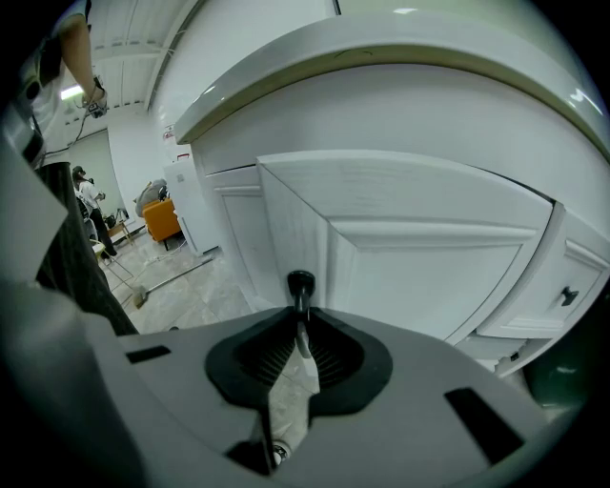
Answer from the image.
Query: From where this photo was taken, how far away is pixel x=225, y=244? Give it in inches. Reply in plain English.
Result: 15.7 in from the camera.
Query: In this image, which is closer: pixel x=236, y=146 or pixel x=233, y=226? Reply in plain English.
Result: That would be pixel x=236, y=146.
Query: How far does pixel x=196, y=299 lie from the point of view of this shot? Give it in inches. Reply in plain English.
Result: That's 29.8 in.
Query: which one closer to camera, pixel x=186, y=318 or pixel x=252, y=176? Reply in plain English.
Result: Pixel x=252, y=176, I think.
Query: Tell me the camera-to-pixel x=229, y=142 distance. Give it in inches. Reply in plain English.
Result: Close to 8.1 in.
